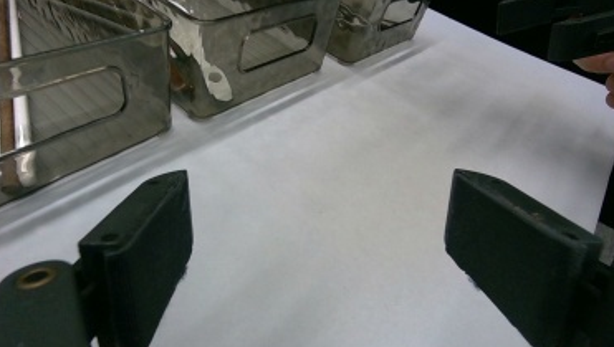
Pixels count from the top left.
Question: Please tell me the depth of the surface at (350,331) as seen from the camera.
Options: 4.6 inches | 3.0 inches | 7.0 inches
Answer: 7.0 inches

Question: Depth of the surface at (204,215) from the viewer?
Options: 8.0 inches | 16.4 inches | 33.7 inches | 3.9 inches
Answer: 8.0 inches

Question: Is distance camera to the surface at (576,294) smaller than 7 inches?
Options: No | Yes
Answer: Yes

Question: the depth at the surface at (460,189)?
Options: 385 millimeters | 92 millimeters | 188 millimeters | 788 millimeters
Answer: 92 millimeters

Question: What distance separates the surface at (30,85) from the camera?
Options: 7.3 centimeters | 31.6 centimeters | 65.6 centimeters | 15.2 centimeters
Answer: 15.2 centimeters

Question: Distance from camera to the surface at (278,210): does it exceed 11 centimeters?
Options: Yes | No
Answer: Yes

